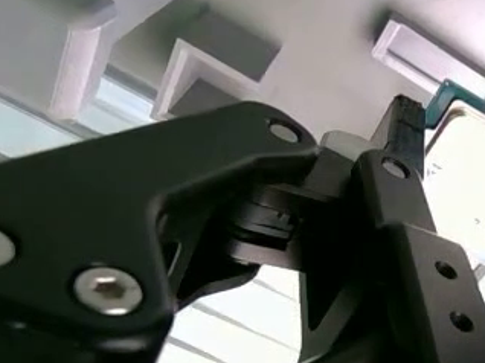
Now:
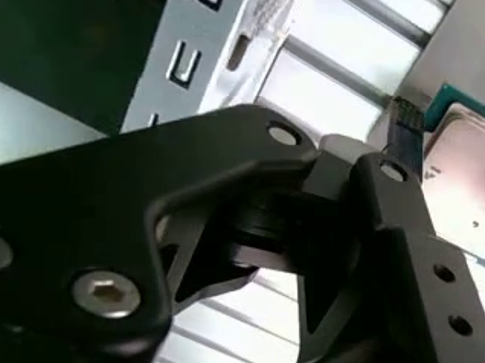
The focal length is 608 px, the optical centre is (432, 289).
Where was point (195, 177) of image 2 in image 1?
on the gripper
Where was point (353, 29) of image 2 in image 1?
out of view
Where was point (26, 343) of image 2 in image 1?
on the gripper
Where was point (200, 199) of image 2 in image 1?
on the gripper
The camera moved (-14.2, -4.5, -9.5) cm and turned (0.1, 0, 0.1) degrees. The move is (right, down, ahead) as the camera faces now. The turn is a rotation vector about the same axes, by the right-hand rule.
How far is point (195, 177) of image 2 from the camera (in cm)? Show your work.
Same point in image 1: it moves with the camera, so can't triangulate
Estimated depth ≈ 8.8 cm
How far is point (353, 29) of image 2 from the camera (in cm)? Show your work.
Same point in image 1: out of view, so can't triangulate
Estimated depth ≈ 30.9 cm
